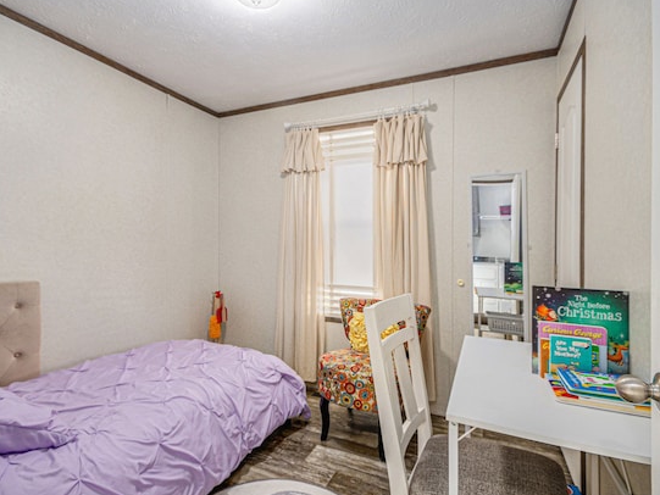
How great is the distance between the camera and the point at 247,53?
2542mm

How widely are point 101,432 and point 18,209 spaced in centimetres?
145

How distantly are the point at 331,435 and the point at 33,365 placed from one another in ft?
6.25

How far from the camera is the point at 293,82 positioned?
3017mm

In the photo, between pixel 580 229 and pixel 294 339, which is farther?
pixel 294 339

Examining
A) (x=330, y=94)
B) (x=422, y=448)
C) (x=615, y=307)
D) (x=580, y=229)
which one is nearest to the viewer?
(x=615, y=307)

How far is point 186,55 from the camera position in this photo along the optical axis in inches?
101

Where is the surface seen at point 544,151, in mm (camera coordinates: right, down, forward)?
(1481, -665, 2613)

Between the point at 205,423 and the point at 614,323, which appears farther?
the point at 205,423

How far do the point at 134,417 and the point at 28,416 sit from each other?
1.36ft

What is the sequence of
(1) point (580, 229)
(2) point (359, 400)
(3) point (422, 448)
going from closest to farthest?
1. (3) point (422, 448)
2. (1) point (580, 229)
3. (2) point (359, 400)

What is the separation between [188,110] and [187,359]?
225 cm

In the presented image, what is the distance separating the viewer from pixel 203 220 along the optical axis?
3494mm

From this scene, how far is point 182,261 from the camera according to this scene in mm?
3251

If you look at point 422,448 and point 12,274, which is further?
point 12,274

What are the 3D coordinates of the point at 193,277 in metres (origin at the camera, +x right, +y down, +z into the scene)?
(-1.29, 0.28, 3.37)

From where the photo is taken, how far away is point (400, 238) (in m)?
2.89

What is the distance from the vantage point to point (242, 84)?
9.99ft

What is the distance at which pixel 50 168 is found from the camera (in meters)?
2.23

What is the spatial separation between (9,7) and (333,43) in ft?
6.30

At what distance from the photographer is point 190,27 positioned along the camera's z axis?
221 cm

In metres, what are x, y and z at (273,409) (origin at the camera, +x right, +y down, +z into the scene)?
(-0.36, 1.01, 2.28)

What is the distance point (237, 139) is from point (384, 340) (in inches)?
113
